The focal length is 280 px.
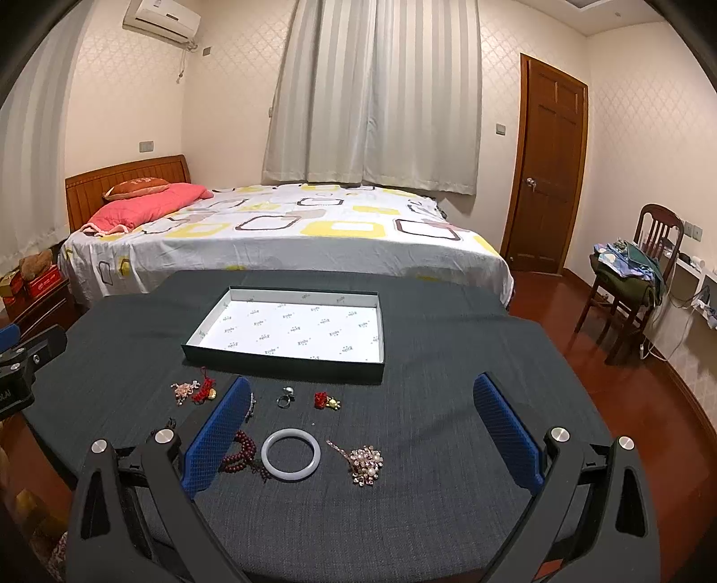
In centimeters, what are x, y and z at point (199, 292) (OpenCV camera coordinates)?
(-41.4, -2.1, 61.1)

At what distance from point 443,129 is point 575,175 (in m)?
1.382

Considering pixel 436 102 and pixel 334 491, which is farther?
pixel 436 102

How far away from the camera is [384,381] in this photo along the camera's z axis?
0.391 m

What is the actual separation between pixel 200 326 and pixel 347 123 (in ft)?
6.147

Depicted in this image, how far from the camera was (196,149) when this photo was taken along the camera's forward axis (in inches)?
71.65

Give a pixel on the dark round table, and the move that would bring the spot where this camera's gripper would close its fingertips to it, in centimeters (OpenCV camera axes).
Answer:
[448,359], offset (14.4, 6.1, 30.8)

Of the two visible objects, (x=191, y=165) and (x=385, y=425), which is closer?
(x=385, y=425)

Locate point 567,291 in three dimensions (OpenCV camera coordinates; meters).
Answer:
(1.887, -0.084, 2.007)

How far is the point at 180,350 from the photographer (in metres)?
0.409

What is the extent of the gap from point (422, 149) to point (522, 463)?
2.101 metres

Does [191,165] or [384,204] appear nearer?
[384,204]

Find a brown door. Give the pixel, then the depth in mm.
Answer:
(551, 180), 1834 mm

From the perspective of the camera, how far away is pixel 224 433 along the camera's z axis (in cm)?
8.2

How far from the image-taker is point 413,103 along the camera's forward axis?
1605 mm

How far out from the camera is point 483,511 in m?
0.209

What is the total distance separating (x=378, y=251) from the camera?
2.478ft

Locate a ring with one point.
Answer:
[286, 397]

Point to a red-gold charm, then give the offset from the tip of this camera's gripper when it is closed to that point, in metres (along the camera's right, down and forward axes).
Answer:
(326,400), offset (-0.049, 0.097, 0.220)

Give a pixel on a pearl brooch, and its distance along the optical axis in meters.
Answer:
(365,462), 0.261 meters

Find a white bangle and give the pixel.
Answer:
(291, 460)

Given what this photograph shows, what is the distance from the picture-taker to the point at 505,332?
0.506m

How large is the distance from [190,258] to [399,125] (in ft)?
5.518
